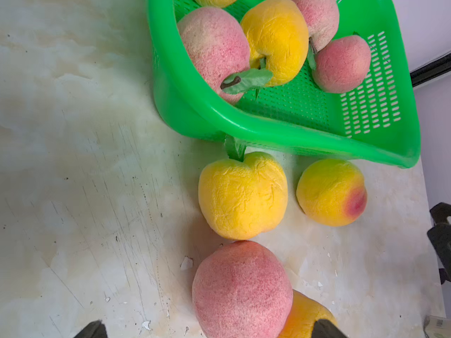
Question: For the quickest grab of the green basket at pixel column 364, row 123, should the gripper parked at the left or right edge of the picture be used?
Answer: right

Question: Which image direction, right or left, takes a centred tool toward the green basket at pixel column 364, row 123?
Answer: right

